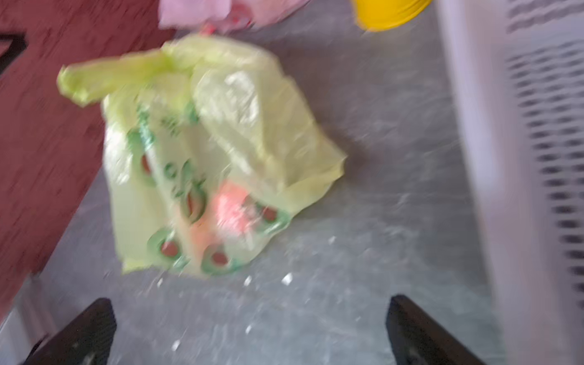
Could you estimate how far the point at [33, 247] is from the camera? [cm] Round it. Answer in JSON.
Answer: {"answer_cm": 53}
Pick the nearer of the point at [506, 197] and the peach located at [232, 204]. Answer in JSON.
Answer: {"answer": "point at [506, 197]"}
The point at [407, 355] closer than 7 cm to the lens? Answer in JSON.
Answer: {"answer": false}
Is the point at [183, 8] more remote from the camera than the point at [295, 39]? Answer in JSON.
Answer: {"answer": false}
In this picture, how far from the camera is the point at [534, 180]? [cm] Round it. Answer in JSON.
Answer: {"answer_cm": 25}
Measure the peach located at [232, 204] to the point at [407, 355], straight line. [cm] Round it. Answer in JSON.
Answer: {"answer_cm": 20}
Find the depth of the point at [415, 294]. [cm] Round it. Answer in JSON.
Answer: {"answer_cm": 26}
